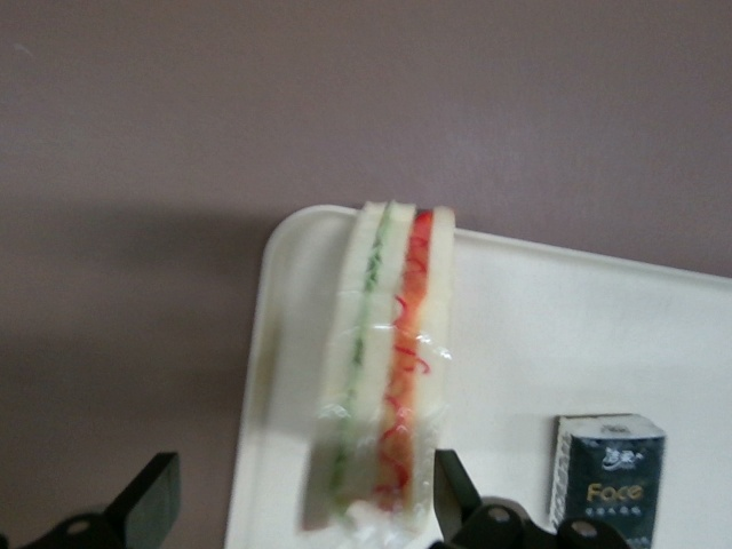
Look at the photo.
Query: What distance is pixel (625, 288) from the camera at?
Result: 25.7 centimetres
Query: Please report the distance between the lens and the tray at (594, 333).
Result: 25.9 centimetres
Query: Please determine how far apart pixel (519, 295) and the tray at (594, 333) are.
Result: 5.1 centimetres
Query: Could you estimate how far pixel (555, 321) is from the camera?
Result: 25.8 centimetres
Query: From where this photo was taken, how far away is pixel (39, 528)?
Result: 26.6 centimetres
